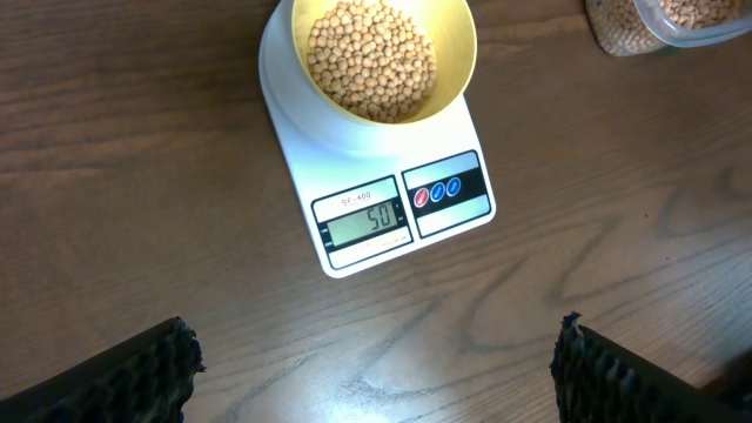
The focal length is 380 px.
how far left right up down to get on the pale yellow bowl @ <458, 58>
Report lengths in meters. -> right: 0.055 / up: 0.052
quick check: the white scale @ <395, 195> left or right of the tool tip -> right
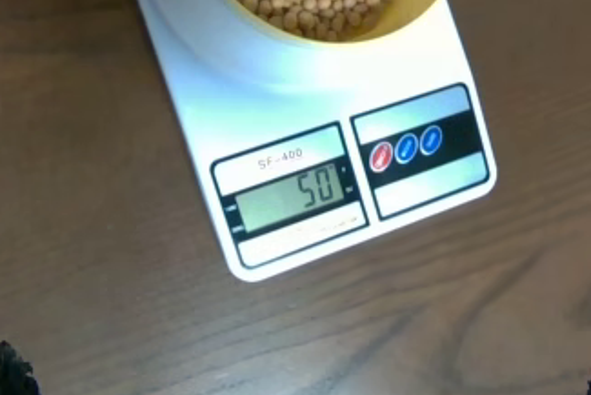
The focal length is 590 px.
quick check: the white scale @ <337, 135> left or right of the tool tip -> right
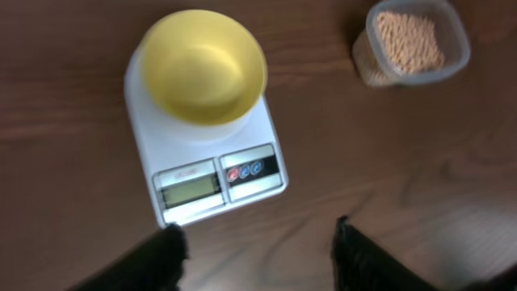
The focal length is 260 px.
quick check: the display @ <186, 192> left or right of the tool tip -> left
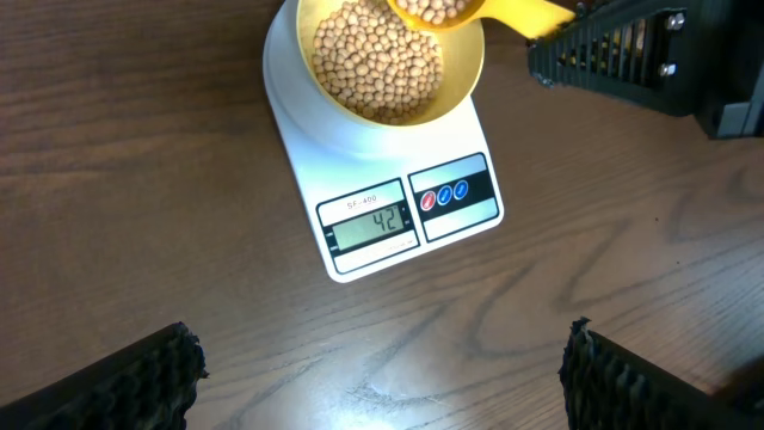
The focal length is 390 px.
quick check: the white scale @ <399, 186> left or right of the tool tip -> right
